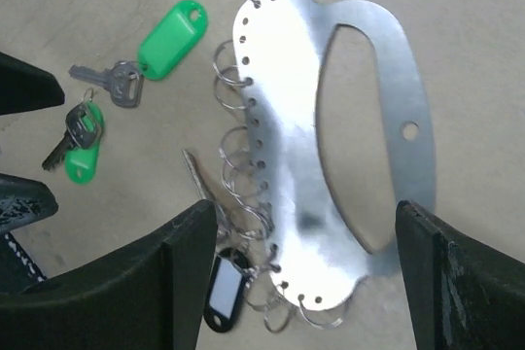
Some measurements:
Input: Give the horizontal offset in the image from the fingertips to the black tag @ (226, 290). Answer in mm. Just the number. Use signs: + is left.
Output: 42
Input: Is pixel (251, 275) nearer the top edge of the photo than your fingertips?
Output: no
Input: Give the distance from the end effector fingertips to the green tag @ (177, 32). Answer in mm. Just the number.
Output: 125
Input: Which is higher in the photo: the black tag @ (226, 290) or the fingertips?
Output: the fingertips
